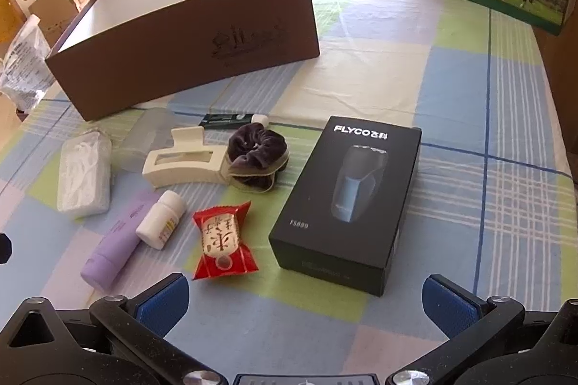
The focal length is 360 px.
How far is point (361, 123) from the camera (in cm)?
28.9
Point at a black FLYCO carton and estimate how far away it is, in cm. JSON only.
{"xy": [334, 230], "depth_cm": 23.0}
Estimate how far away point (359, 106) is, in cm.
36.2
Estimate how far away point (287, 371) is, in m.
0.220
